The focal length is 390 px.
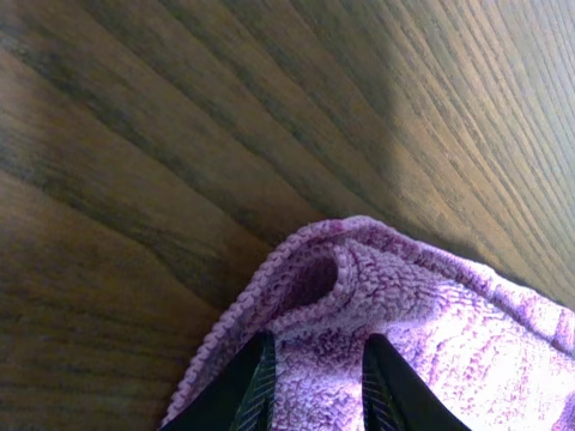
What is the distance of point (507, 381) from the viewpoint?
0.168 meters

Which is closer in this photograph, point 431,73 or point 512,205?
point 431,73

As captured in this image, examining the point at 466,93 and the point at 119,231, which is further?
the point at 466,93

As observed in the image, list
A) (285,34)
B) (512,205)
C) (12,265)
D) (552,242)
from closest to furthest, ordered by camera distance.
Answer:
(12,265), (285,34), (512,205), (552,242)

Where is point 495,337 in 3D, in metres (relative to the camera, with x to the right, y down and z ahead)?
(0.086, 0.051, 0.155)

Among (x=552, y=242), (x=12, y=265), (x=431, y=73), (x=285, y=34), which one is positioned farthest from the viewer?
(x=552, y=242)

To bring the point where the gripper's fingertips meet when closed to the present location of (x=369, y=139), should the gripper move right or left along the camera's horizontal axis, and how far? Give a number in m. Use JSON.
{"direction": "right", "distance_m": 0.017}

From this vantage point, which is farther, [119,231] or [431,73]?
[431,73]

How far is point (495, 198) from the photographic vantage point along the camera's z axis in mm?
159

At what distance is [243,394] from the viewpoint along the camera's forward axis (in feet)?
0.222

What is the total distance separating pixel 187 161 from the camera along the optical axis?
7.9 centimetres

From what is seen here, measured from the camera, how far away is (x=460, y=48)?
12.4 centimetres

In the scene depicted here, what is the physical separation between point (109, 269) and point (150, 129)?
0.027 m

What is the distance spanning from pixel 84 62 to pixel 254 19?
1.35 inches

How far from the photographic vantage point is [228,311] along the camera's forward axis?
0.091 metres

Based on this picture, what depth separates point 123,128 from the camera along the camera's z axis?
0.235 ft

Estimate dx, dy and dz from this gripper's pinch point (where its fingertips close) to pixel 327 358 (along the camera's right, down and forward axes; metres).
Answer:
(0.005, 0.005, 0.010)

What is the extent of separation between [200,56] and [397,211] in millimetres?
75

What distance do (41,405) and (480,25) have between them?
0.159m

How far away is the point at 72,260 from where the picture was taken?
0.071 meters

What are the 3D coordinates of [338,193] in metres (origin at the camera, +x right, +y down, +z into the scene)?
(0.014, -0.006, 0.106)

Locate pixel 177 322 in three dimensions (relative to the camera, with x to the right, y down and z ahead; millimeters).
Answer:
(-24, 23, 86)

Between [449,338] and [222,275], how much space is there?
0.093 m

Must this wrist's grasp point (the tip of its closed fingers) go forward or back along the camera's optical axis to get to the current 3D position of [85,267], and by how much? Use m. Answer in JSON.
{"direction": "back", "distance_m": 0.022}

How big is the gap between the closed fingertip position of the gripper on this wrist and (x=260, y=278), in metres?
0.023

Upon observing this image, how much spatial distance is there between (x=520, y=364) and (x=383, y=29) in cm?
16.0

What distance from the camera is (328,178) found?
10.2cm
